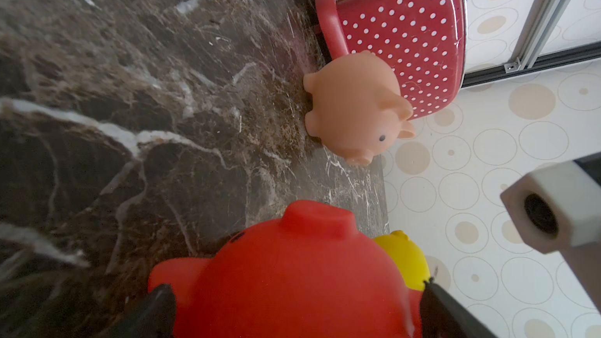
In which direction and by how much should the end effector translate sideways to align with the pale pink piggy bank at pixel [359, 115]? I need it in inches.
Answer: right 2.6 in
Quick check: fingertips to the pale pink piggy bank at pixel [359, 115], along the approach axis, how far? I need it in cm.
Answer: approximately 19.0 cm
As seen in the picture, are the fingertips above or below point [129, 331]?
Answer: above
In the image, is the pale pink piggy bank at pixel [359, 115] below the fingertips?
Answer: no
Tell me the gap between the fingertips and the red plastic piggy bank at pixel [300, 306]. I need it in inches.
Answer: approximately 0.5 in
